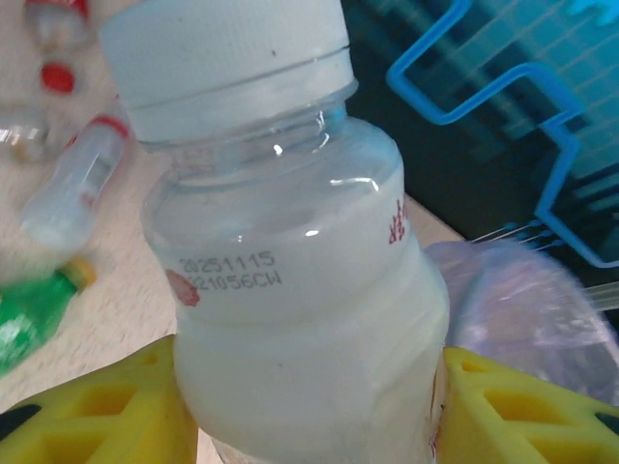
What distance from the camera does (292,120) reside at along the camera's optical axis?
0.197 ft

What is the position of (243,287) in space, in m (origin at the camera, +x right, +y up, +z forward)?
(-0.010, -0.009, 0.059)

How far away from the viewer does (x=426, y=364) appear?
7.1 cm

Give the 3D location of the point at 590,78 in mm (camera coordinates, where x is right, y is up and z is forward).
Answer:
(359, 195, 475)

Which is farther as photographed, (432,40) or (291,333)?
(432,40)

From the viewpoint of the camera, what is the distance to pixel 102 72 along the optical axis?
0.456 m

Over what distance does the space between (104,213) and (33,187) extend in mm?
68

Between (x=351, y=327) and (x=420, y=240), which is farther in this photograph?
(x=420, y=240)

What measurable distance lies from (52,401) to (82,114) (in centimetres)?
44.8

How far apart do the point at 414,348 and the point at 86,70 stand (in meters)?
0.520

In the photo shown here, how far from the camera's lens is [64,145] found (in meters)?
0.401

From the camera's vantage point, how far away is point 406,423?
0.071m

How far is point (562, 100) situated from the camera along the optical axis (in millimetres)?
505

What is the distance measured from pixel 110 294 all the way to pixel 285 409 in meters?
0.370

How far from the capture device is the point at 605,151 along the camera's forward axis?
21.54 inches

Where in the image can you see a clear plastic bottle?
(290, 291)

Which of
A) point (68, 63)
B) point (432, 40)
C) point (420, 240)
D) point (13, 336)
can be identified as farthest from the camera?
point (420, 240)

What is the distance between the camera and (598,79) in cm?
47.4
